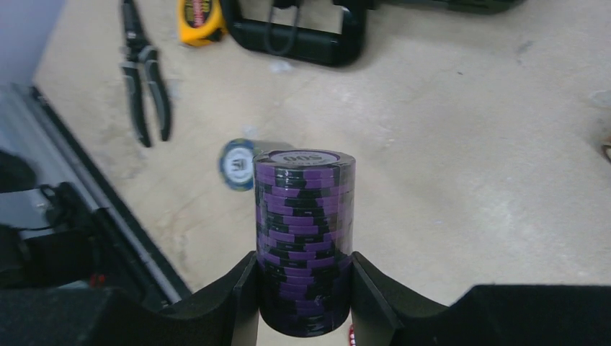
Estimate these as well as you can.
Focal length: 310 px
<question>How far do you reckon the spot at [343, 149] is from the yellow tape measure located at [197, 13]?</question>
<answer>19.6 cm</answer>
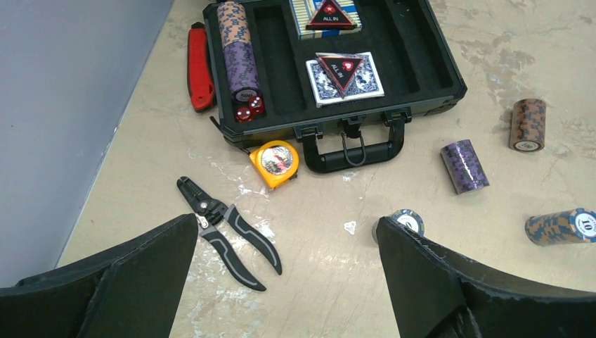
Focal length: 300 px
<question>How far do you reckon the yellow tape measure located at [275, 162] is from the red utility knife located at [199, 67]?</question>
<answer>17.9 cm</answer>
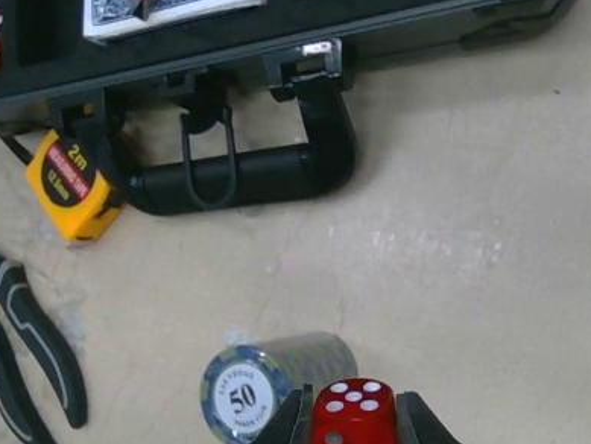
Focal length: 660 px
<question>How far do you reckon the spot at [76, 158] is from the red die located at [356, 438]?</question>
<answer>27.7 cm</answer>
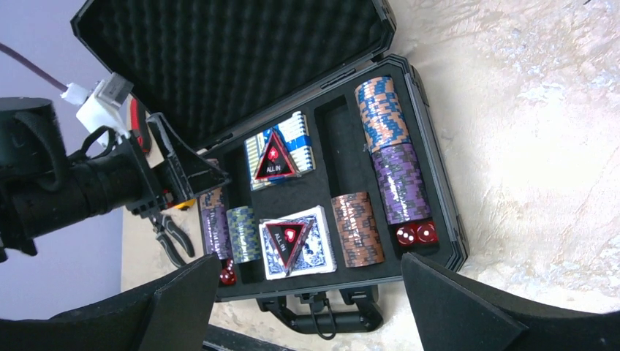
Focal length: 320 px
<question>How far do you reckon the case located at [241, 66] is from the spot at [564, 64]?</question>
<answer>32.2 cm</answer>
